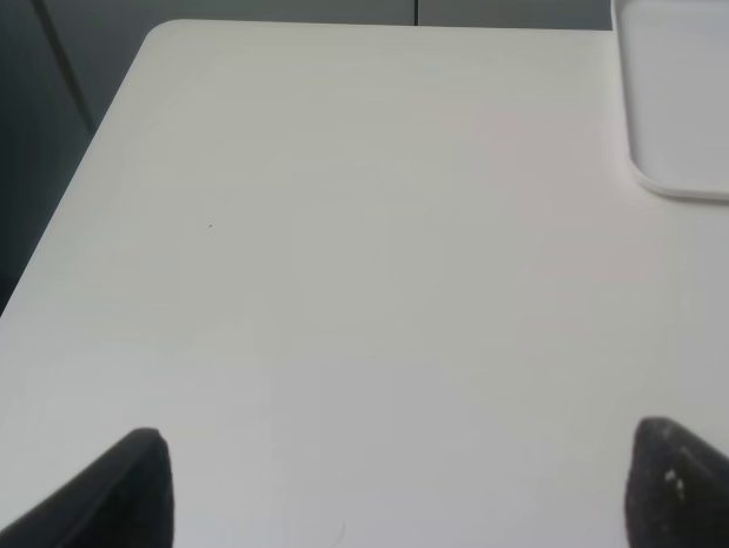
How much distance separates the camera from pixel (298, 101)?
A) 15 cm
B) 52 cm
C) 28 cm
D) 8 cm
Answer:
B) 52 cm
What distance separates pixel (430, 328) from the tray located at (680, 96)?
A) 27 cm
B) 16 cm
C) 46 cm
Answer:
A) 27 cm
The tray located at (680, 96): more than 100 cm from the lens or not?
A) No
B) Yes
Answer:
A) No
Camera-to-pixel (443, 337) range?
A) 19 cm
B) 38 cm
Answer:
B) 38 cm
